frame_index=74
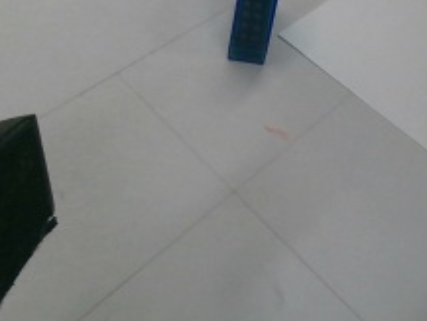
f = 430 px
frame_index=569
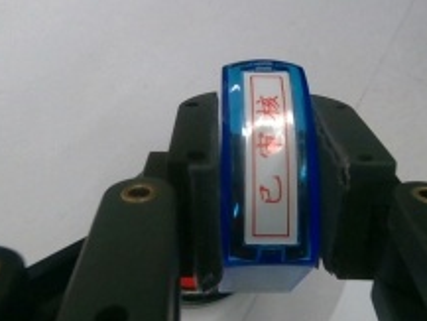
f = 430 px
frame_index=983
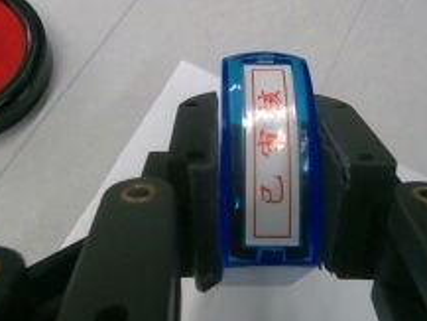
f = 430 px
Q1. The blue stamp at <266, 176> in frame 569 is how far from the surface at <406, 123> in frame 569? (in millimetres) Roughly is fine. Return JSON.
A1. {"result_mm": 172}

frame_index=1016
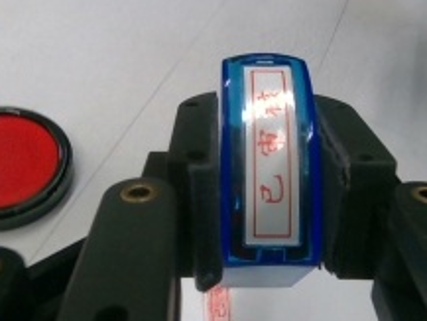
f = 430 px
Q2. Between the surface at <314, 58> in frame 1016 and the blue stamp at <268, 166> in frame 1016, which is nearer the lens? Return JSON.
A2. {"result": "blue stamp at <268, 166> in frame 1016"}

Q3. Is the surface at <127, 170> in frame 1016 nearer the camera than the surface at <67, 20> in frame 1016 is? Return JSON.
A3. {"result": true}

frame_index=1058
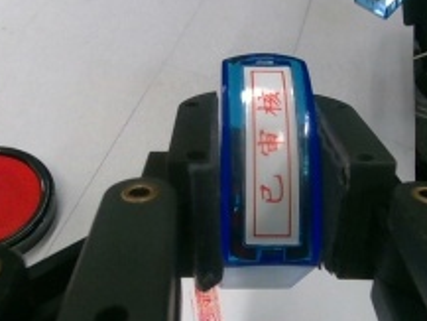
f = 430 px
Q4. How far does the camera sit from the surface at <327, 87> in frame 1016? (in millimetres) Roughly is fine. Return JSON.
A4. {"result_mm": 312}

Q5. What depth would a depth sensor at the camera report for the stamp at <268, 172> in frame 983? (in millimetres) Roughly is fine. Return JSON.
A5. {"result_mm": 96}

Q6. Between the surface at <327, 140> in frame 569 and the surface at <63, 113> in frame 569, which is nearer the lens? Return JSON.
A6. {"result": "surface at <327, 140> in frame 569"}

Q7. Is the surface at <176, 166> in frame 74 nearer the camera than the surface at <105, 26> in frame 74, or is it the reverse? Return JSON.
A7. {"result": "surface at <176, 166> in frame 74"}

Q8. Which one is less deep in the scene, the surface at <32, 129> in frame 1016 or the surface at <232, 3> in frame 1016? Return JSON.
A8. {"result": "surface at <32, 129> in frame 1016"}

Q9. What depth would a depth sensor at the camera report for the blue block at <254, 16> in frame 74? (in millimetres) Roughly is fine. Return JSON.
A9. {"result_mm": 212}

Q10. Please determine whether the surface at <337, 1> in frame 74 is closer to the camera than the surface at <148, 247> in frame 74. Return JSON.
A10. {"result": false}

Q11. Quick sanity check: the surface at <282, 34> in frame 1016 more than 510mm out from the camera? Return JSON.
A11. {"result": false}

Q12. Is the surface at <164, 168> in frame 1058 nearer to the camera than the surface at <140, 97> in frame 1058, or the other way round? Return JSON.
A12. {"result": "surface at <164, 168> in frame 1058"}

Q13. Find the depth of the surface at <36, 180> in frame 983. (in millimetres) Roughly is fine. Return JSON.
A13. {"result_mm": 156}

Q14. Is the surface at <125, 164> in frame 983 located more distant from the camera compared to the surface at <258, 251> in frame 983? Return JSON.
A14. {"result": true}

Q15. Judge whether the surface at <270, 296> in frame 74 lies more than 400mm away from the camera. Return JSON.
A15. {"result": false}

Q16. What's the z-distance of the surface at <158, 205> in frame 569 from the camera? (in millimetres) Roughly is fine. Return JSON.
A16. {"result_mm": 76}

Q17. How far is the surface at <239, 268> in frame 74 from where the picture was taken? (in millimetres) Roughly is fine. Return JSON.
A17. {"result_mm": 179}

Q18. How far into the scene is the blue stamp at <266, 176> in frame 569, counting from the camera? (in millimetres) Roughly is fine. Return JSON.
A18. {"result_mm": 98}

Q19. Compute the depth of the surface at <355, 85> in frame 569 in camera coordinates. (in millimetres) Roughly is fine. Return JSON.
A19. {"result_mm": 248}

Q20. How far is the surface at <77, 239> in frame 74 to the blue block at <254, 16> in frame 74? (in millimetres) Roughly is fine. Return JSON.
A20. {"result_mm": 134}

